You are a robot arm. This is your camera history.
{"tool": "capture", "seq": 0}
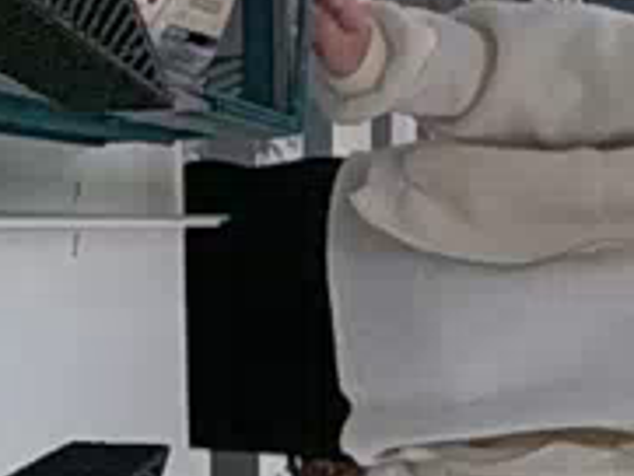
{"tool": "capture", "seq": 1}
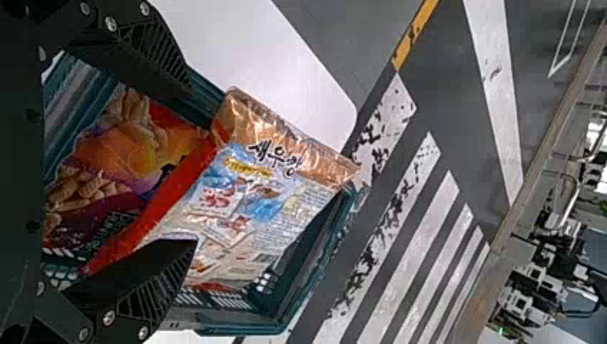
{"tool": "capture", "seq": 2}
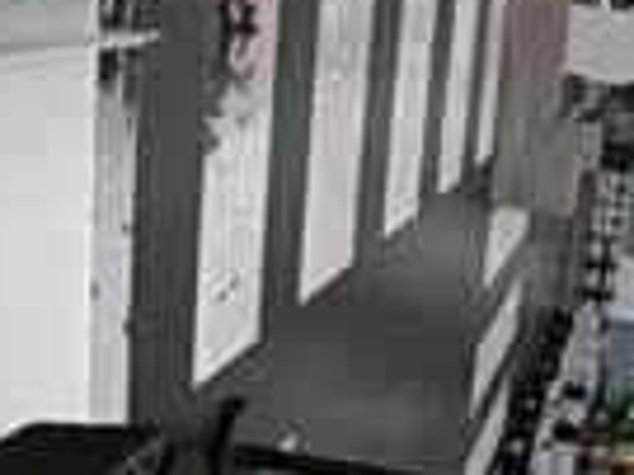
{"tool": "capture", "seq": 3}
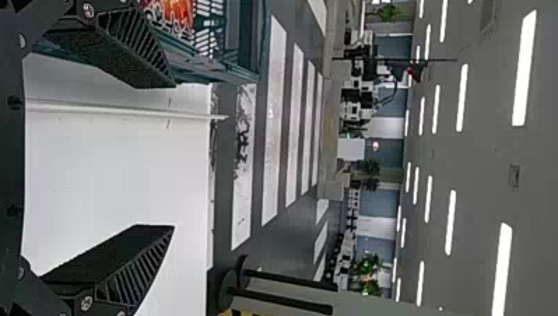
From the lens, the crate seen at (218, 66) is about 36.9 cm away.
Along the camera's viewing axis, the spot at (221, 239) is 240.7 cm out.
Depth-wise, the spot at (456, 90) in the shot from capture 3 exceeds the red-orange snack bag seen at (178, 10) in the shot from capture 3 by 578.3 cm.
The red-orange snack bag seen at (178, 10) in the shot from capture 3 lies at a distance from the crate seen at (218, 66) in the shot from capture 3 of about 9.0 cm.
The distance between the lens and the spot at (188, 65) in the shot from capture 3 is 33.9 cm.
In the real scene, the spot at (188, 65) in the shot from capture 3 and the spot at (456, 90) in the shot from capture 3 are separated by 703.1 cm, point to point.
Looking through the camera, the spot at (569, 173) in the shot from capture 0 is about 71.9 cm away.
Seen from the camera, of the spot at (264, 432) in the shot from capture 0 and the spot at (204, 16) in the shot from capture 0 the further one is the spot at (264, 432) in the shot from capture 0.
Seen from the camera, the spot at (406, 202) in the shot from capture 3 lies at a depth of 1195.1 cm.
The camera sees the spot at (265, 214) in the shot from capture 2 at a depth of 301.9 cm.
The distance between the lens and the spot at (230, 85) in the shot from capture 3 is 235.2 cm.
